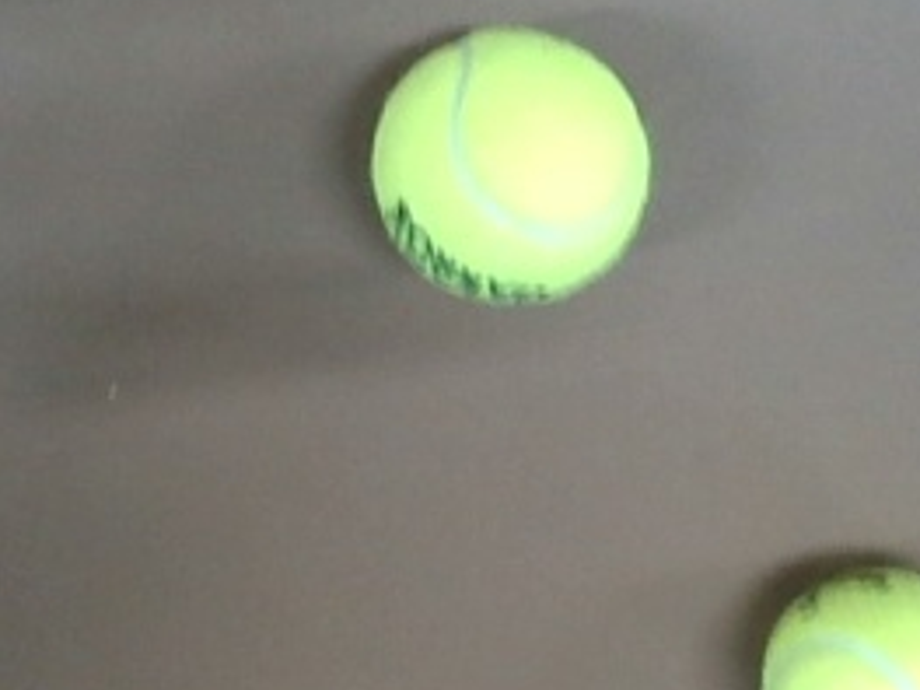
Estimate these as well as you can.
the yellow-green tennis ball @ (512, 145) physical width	0.07 metres.
